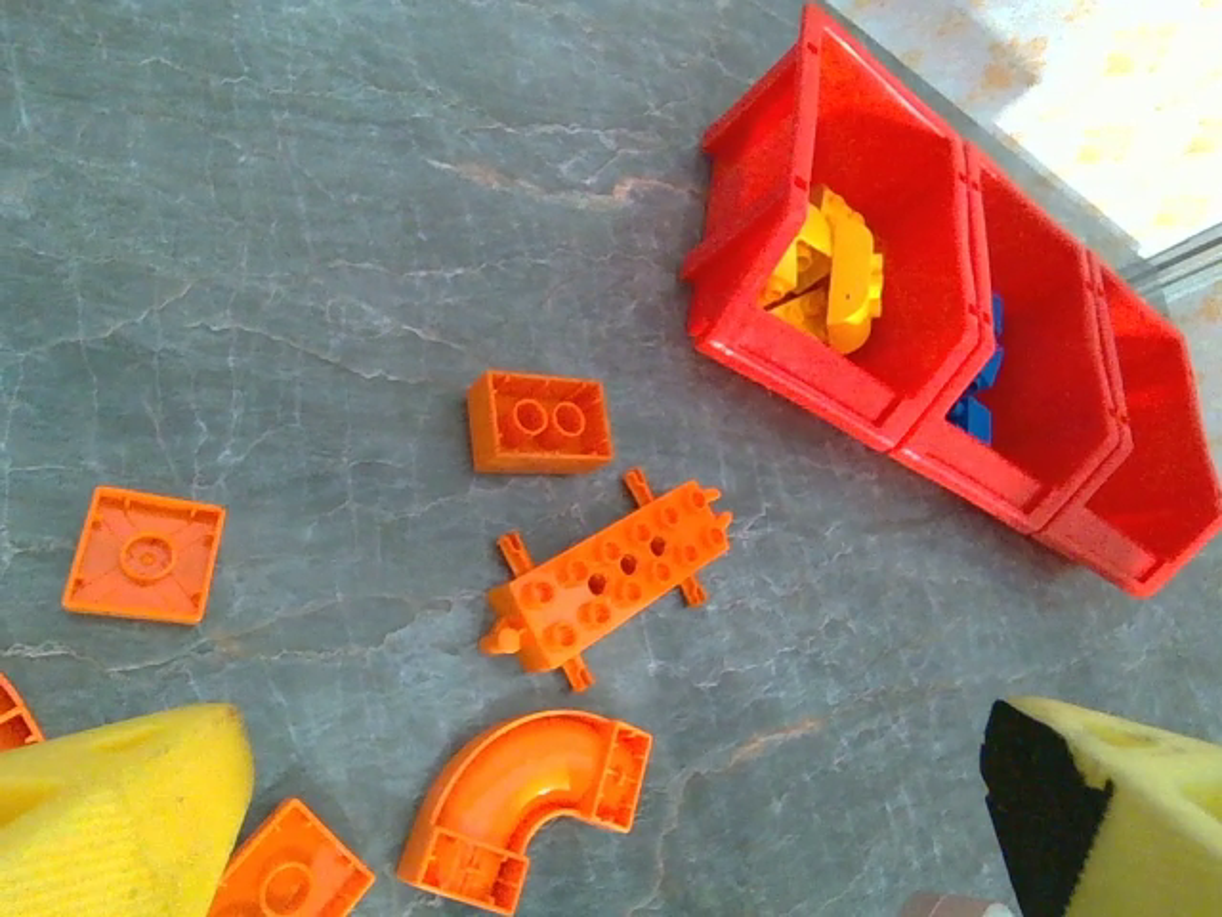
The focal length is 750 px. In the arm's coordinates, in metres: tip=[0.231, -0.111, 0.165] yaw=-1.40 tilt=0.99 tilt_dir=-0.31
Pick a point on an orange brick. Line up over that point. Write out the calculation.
Orange brick: pixel (537, 425)
Where the gripper would land: (302, 754)
Error right in the picture ~ 0.062 m
Error up in the picture ~ 0.110 m
Picture right, in the arm's axes = (cos(yaw), sin(yaw)) = (cos(-1.40), sin(-1.40)) = (0.170, -0.985)
Picture up, in the arm's axes = (-sin(yaw), cos(yaw)) = (0.985, 0.170)
Move = error right * picture right + error up * picture up = 0.062 * (0.170, -0.985) + 0.110 * (0.985, 0.170) = (0.119, -0.042) m
Goal = tip + move = (0.231, -0.111) + (0.119, -0.042) = (0.350, -0.153) m
Length of the move = sqrt(0.119**2 + (-0.042)**2) = 0.126 m
Lined up before moving (within 0.02 m)? 0.126 >= 0.02, so no
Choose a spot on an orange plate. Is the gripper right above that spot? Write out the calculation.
Orange plate: pixel (146, 553)
Where the gripper would land: (302, 754)
Error right in the picture ~ -0.049 m
Error up in the picture ~ 0.050 m
Picture right, in the arm's axes = (cos(yaw), sin(yaw)) = (cos(-1.40), sin(-1.40)) = (0.170, -0.985)
Picture up, in the arm's axes = (-sin(yaw), cos(yaw)) = (0.985, 0.170)
Move = error right * picture right + error up * picture up = -0.049 * (0.170, -0.985) + 0.050 * (0.985, 0.170) = (0.041, 0.057) m
Goal = tip + move = (0.231, -0.111) + (0.041, 0.057) = (0.272, -0.054) m
Length of the move = sqrt(0.041**2 + 0.057**2) = 0.070 m
Lined up (within 0.02 m)? 0.070 >= 0.02, so no
